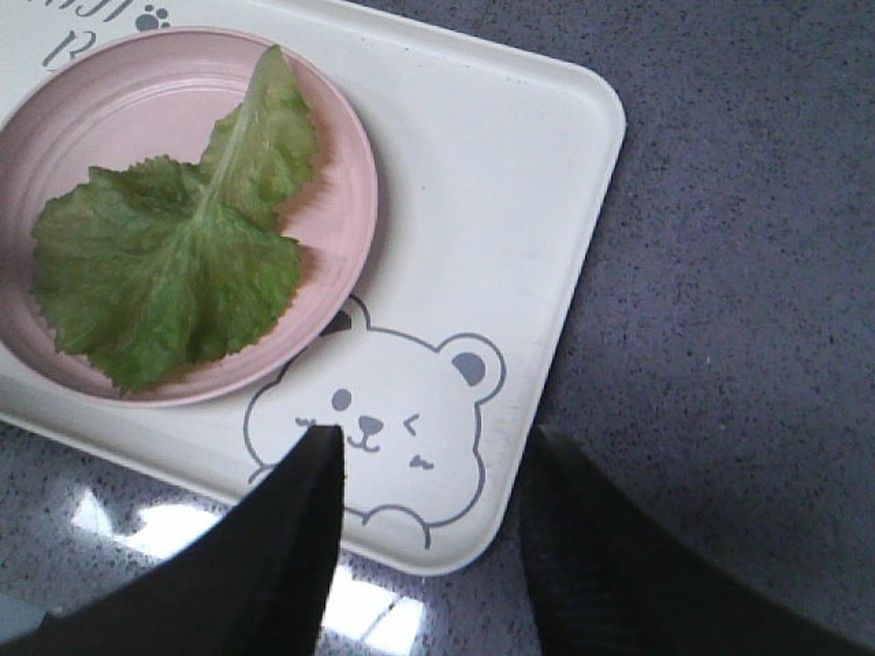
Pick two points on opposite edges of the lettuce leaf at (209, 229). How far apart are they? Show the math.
Physical span ≈ 14.0 cm
Endpoints: (56, 333), (310, 162)
Span in the image = sqrt((310 - 56)^2 + (333 - 162)^2) = 306 px
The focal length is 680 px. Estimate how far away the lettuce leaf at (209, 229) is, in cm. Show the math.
Depth = focal length * physical span / span in the image = 680 * 14.0 / 306 = 31.1 cm
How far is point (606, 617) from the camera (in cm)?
7.4
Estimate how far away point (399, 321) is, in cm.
32.8
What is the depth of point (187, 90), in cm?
36.9
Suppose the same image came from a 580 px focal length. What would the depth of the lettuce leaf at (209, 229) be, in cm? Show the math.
Depth = focal length * physical span / span in the image = 580 * 14.0 / 306 = 26.5 cm
